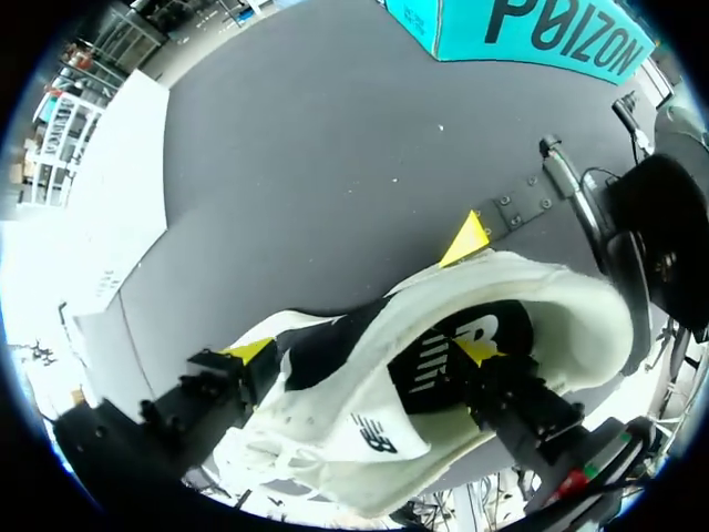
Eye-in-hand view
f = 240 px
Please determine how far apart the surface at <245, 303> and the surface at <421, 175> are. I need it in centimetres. 17
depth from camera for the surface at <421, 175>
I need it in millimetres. 158
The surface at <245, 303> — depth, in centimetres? 18
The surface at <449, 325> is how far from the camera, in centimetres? 12
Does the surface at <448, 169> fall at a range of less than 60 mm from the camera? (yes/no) No
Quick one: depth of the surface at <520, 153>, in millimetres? 144
